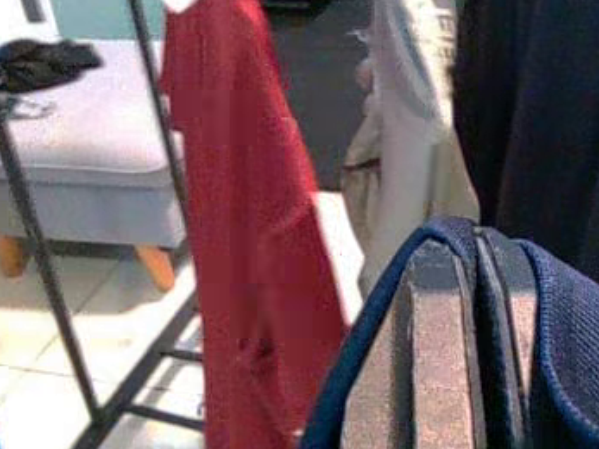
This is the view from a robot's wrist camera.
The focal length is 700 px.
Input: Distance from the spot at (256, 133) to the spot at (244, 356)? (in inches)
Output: About 8.7 in.
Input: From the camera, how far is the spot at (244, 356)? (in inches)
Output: About 24.3 in.
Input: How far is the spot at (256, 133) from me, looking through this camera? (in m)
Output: About 0.481 m.
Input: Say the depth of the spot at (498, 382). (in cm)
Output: About 7.0 cm.
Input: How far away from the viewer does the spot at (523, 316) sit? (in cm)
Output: About 7.5 cm.
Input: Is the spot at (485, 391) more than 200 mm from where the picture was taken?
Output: No.
